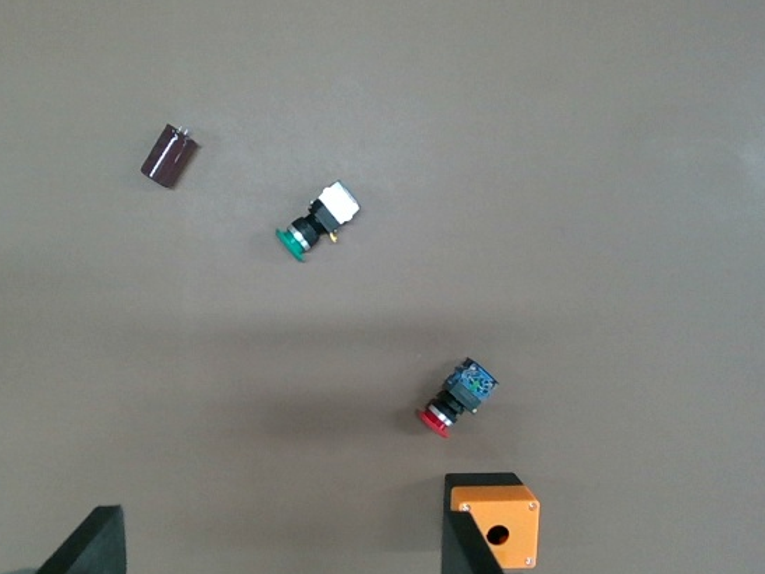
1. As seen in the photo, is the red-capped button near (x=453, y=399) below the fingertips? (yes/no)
No.
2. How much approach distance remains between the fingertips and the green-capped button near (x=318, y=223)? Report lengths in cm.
35.9 centimetres ahead.
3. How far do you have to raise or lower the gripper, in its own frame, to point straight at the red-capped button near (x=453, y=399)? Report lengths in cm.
Shift 5.9 centimetres down.
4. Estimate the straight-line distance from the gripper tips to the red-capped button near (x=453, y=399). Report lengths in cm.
I estimate 40.3 centimetres.
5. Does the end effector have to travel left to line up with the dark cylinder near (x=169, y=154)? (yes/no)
Yes
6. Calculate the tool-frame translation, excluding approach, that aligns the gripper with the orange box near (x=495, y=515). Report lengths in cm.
It's 17.8 centimetres to the right and 16.3 centimetres down in the gripper's frame.
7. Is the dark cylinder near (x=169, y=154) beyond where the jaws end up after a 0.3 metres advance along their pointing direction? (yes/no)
Yes
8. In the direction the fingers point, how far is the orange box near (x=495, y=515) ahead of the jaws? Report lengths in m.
0.332 metres forward.
